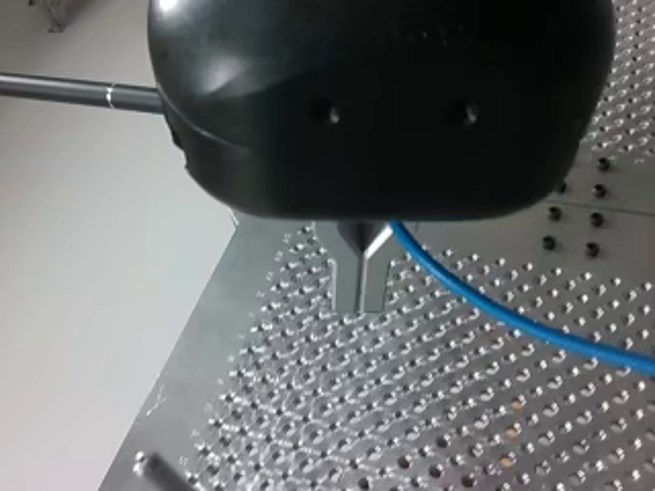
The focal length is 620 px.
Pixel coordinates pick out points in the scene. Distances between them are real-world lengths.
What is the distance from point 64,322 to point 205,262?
0.343 m

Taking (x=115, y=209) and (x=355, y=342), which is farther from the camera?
(x=115, y=209)

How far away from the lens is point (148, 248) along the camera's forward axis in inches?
59.34

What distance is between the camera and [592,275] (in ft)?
1.499

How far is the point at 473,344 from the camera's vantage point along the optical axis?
437 mm

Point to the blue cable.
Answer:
(537, 328)

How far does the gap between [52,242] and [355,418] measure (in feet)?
4.478

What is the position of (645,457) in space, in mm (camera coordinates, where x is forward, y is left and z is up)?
(373, -190, -127)

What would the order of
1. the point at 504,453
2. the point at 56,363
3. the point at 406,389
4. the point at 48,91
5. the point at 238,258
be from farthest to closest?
the point at 56,363 > the point at 48,91 > the point at 238,258 > the point at 406,389 > the point at 504,453

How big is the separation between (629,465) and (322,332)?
215mm

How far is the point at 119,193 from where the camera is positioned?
1.647 m

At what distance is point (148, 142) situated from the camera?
176.8 centimetres

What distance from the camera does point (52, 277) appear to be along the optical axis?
1496 millimetres

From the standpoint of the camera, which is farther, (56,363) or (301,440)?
(56,363)

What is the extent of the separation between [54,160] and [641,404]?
68.17 inches

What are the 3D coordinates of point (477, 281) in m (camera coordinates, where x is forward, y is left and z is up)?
(0.468, -0.113, -0.027)

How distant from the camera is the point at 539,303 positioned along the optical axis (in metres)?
0.452

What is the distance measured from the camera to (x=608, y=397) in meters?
0.399
